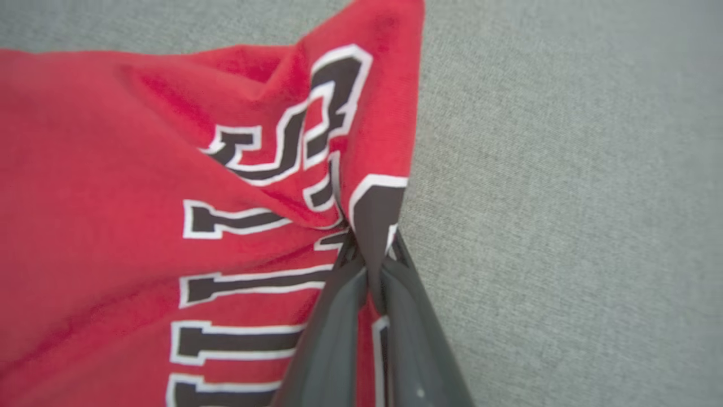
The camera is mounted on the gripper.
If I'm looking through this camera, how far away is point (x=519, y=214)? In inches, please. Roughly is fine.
5 inches, roughly.
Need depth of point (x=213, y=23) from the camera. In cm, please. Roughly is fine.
The depth is 13 centimetres.
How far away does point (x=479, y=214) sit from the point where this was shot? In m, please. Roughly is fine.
0.13 metres.
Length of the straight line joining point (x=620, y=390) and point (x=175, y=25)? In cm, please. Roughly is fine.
The distance is about 27 centimetres.
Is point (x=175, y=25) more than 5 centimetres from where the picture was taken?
Yep.
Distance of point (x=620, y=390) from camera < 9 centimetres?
Nope.
